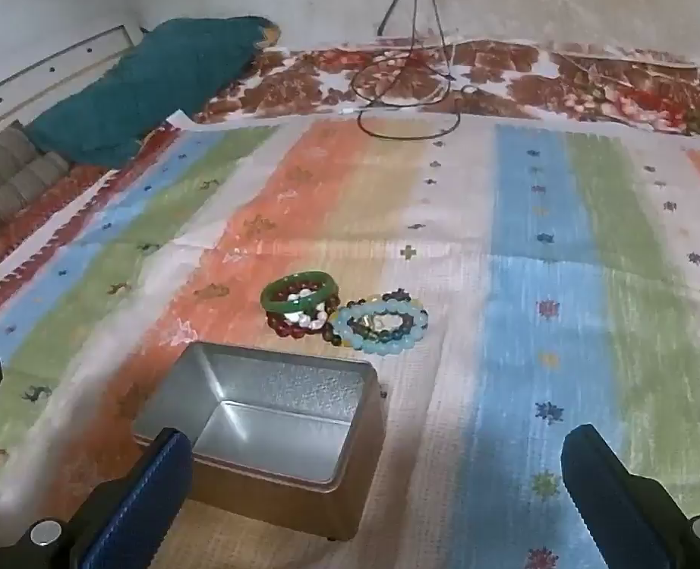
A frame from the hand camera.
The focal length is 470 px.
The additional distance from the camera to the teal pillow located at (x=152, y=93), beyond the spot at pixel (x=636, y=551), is 82 centimeters.
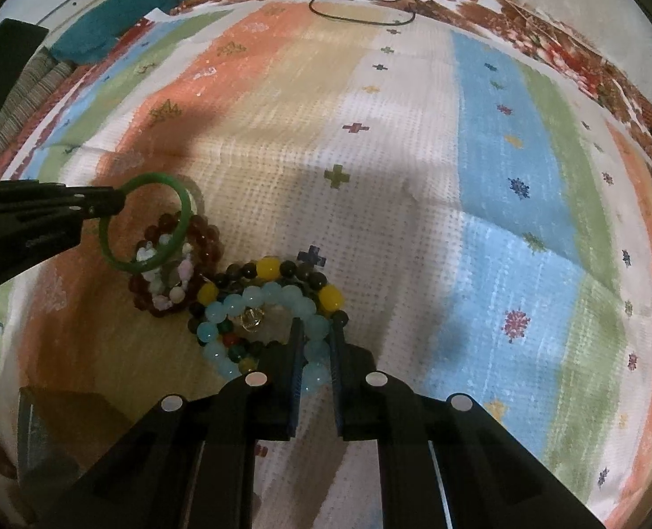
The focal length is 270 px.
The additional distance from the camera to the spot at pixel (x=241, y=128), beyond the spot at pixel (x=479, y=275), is 5 centimeters.
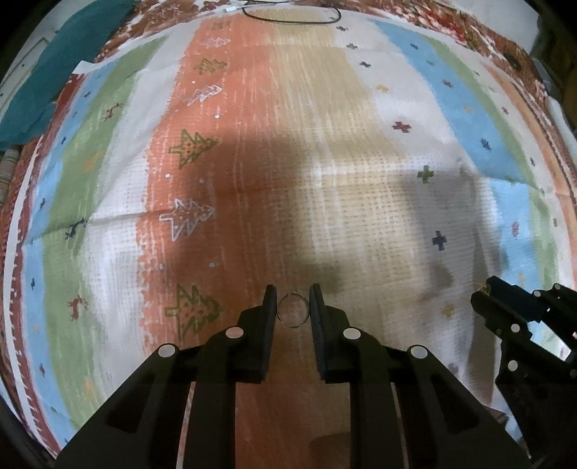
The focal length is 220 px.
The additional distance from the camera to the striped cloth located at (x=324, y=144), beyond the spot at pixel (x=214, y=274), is 3 centimeters.
